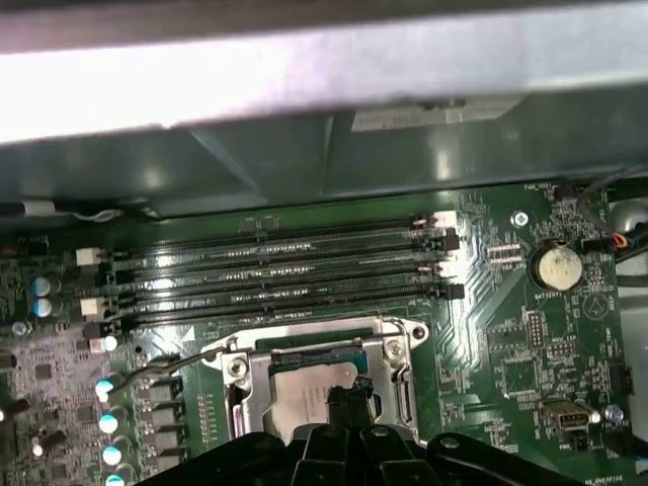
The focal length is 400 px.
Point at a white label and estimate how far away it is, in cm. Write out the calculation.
Location: (478, 108)
Opposite edges: (353, 122), (516, 104)
Size in pixels = sqrt((516 - 353)**2 + (122 - 104)**2) = 164 px
True size ~ 3.0 cm
Depth = focal length * true size / size in pixels = 400 * 3.0 / 164 = 7.3 cm
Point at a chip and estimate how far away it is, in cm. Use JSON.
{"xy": [44, 370], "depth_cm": 17.9}
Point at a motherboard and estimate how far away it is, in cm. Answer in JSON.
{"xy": [498, 272], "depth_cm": 18.6}
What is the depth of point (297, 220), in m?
0.181
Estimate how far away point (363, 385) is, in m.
0.172
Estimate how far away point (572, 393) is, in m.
0.187
